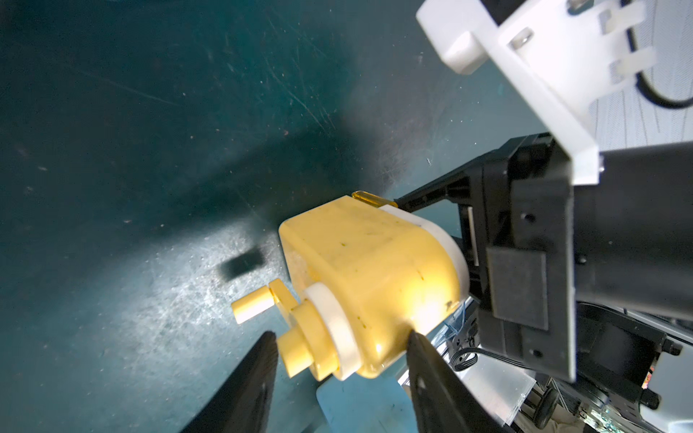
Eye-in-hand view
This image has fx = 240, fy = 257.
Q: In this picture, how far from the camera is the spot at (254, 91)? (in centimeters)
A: Close to 11.6 cm.
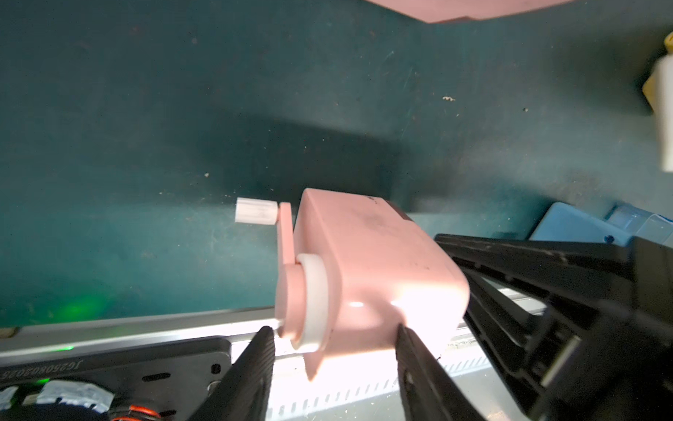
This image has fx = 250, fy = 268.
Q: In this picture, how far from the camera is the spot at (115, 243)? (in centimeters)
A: Close to 12.3 cm.
